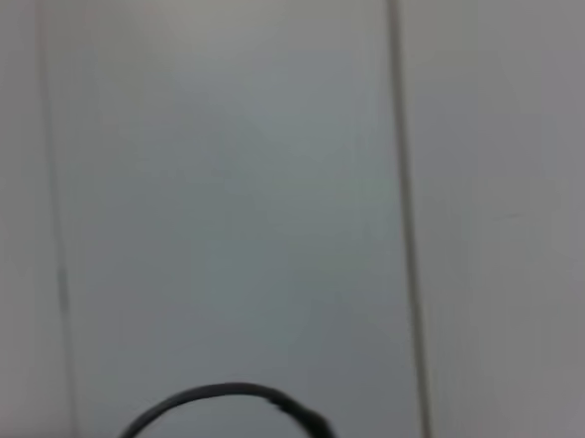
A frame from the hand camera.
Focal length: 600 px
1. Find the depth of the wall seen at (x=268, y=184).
21.6 inches
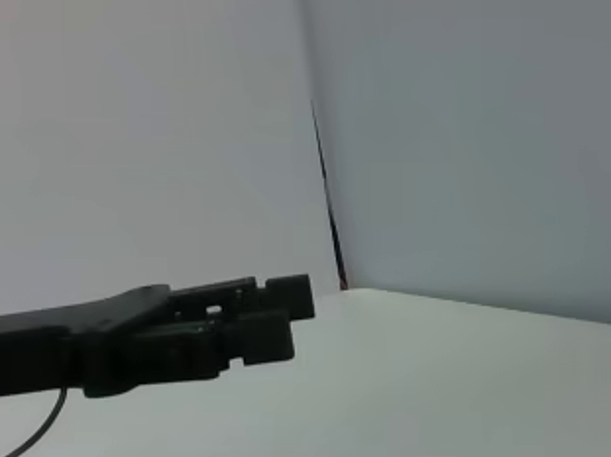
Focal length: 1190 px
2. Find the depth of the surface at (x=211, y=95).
37.7 inches
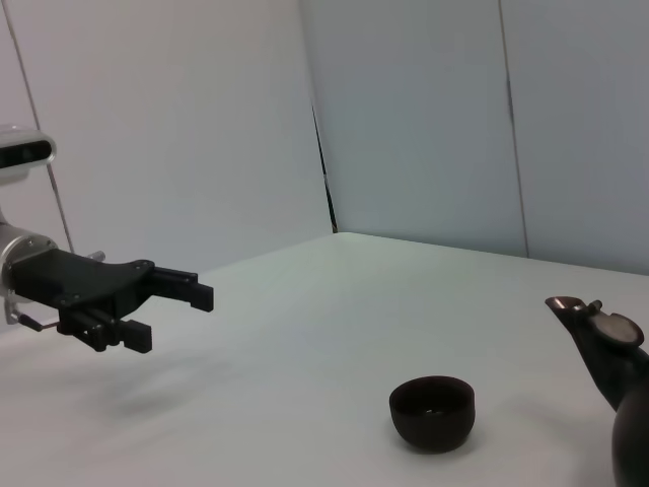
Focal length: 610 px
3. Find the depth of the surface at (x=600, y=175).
24.6 inches
